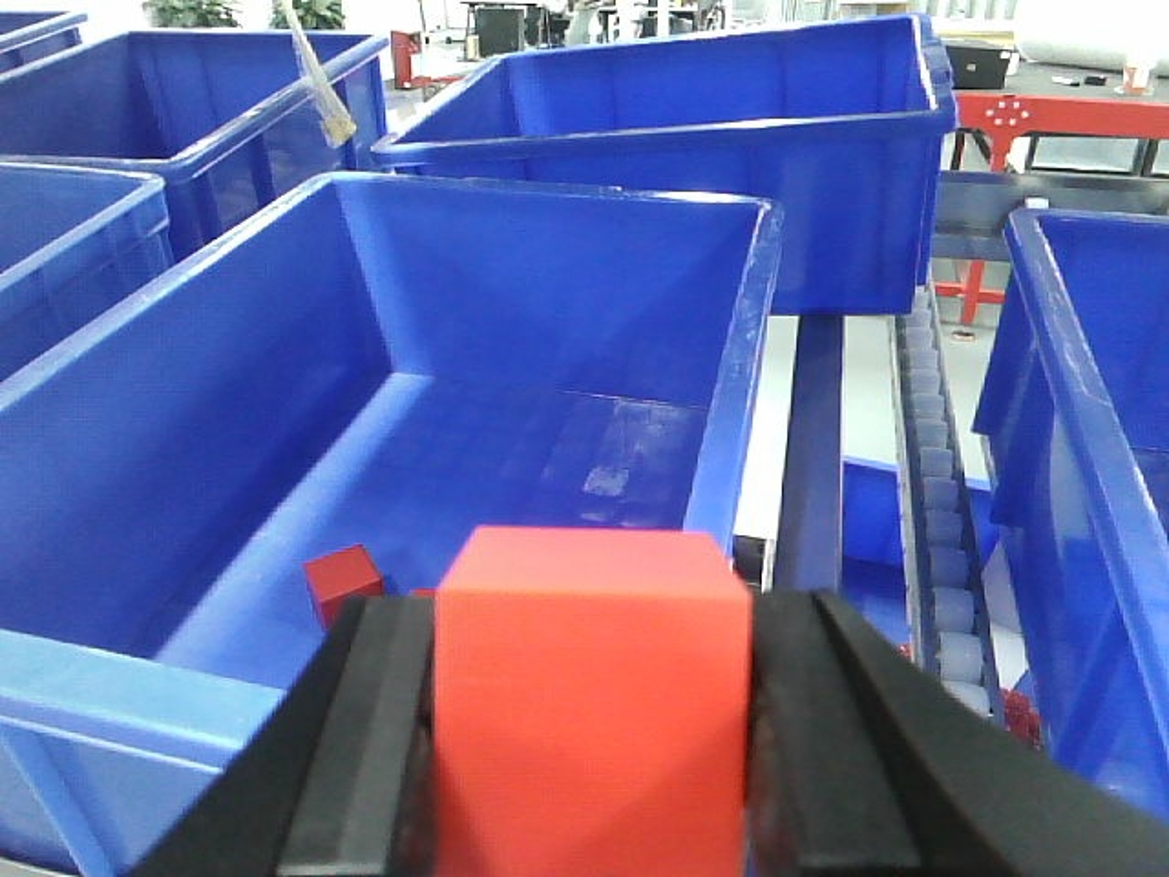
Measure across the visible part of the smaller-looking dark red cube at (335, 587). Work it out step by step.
Physical size ≈ 3.8 cm
Endpoints: (312, 597), (377, 569)
Apparent size = sqrt((377 - 312)^2 + (597 - 569)^2) = 71 px
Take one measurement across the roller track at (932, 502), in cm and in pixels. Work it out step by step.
Physical size ≈ 4.2 cm
Endpoints: (901, 507), (966, 497)
Apparent size = sqrt((966 - 901)^2 + (507 - 497)^2) = 66 px
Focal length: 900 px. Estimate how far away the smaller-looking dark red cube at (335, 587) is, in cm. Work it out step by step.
Depth = focal length * physical size / apparent size = 900 * 3.8 / 71 = 48.2 cm
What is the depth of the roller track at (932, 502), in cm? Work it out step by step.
Depth = focal length * physical size / apparent size = 900 * 4.2 / 66 = 57.3 cm
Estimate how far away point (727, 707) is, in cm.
9.3
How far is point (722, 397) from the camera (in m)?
0.420
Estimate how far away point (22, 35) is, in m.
1.064
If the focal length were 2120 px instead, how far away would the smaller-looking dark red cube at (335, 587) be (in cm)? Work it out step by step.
Depth = focal length * physical size / apparent size = 2120 * 3.8 / 71 = 113.5 cm
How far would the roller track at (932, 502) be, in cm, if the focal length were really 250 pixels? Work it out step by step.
Depth = focal length * physical size / apparent size = 250 * 4.2 / 66 = 15.9 cm
